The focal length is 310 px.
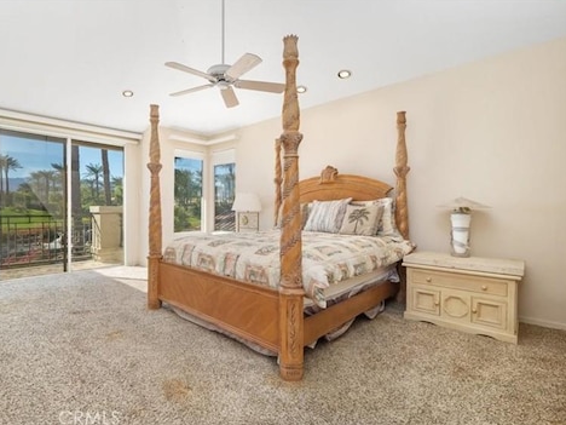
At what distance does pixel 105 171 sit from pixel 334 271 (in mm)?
4554

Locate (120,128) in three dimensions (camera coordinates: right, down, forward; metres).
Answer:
(-2.78, -1.42, 4.91)

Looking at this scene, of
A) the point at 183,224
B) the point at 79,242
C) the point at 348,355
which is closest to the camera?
the point at 348,355

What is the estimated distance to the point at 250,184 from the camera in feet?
17.0

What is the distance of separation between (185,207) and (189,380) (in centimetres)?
430

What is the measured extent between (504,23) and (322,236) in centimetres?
232

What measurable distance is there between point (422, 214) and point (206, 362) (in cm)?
276

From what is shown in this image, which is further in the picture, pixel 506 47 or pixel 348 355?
pixel 506 47

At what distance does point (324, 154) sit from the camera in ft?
14.3

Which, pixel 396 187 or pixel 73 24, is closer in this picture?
pixel 73 24

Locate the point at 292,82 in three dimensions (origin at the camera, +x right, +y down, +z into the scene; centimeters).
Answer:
(4, -80, 191)

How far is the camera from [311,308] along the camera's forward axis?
7.11 feet

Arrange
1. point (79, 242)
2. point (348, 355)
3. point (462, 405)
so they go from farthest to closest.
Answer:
point (79, 242)
point (348, 355)
point (462, 405)

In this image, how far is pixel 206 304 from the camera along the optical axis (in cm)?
250

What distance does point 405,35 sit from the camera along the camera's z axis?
2.98 m

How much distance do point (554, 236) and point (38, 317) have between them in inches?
183

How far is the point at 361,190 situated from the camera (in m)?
3.95

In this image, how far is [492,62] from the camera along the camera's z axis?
10.5ft

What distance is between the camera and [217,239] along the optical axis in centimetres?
282

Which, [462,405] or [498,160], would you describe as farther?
[498,160]

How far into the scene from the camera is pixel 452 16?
8.91 feet

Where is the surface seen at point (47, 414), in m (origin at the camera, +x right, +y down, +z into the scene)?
(-1.18, 1.02, 1.40)

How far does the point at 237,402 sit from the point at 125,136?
4814 millimetres
